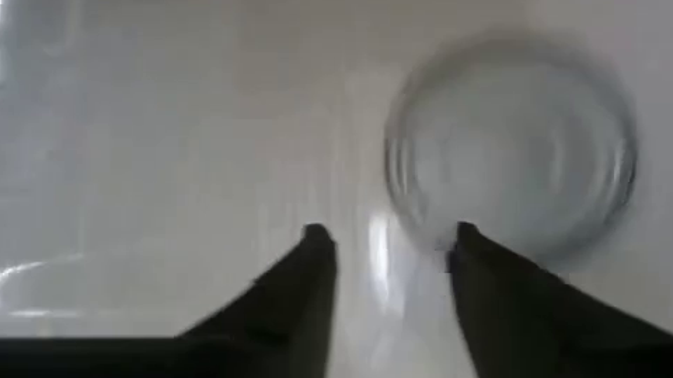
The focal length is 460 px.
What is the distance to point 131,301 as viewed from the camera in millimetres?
253

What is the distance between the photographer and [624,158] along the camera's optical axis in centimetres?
17.1

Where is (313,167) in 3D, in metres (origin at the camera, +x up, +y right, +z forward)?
(0.011, -0.011, 0.221)

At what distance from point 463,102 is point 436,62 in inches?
0.92

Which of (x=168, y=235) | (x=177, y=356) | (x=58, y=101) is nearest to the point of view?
(x=177, y=356)

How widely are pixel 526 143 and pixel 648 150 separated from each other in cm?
4.4

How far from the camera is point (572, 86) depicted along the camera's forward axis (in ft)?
0.594

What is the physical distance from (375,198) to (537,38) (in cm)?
9.8

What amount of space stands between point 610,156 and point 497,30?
0.234 ft

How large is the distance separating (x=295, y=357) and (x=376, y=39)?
18.2cm

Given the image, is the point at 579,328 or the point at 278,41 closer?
the point at 579,328

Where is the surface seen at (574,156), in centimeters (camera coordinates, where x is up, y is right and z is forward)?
(1.3, 9.5, 17.8)

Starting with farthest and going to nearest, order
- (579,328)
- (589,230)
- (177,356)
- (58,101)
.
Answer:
(58,101)
(589,230)
(579,328)
(177,356)

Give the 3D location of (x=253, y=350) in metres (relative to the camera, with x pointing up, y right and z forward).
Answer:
(-0.016, -0.008, 0.047)

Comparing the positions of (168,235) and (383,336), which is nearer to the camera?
(383,336)

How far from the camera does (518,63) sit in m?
0.190

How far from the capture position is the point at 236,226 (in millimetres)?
234

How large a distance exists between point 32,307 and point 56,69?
0.152 meters

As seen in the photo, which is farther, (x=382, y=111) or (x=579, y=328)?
(x=382, y=111)

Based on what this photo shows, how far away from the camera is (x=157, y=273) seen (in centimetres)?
24.9

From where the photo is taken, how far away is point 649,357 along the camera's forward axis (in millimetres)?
44

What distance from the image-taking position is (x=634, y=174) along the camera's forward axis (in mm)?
170

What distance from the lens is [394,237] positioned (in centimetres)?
20.2
